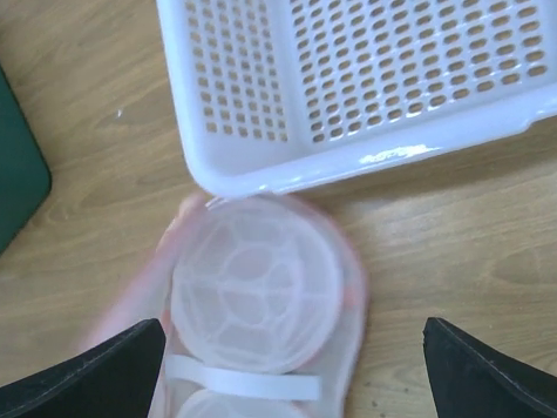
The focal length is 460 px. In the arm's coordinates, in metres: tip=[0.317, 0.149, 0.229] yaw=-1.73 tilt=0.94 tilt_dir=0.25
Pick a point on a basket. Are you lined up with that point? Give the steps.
Basket: at (307, 86)
Spot straight below the gripper: (440, 286)
Error right in the image ≈ -0.102 m
Error up in the image ≈ 0.159 m
Image right, in the arm's axes = (cos(yaw), sin(yaw)) = (cos(-1.73), sin(-1.73)) = (-0.159, -0.987)
Image up, in the arm's axes = (-sin(yaw), cos(yaw)) = (0.987, -0.159)
Move = error right × image right + error up × image up = -0.102 × (-0.159, -0.987) + 0.159 × (0.987, -0.159) = (0.173, 0.075) m
Goal = tip + move = (0.317, 0.149) + (0.173, 0.075) = (0.490, 0.224) m
Length of the move = √(0.173² + 0.075²) = 0.189 m
Lined up (within 0.02 m)? 0.189 ≥ 0.02, so no
